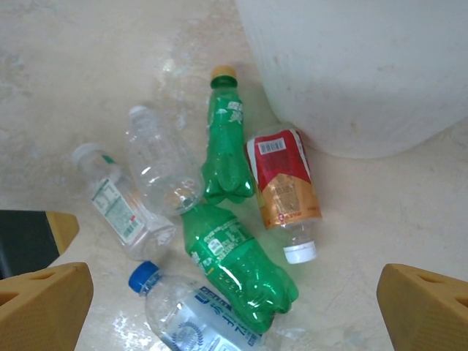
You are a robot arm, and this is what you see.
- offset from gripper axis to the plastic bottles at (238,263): Right by 3 mm, down by 118 mm.
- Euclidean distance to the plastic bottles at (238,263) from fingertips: 173 mm.
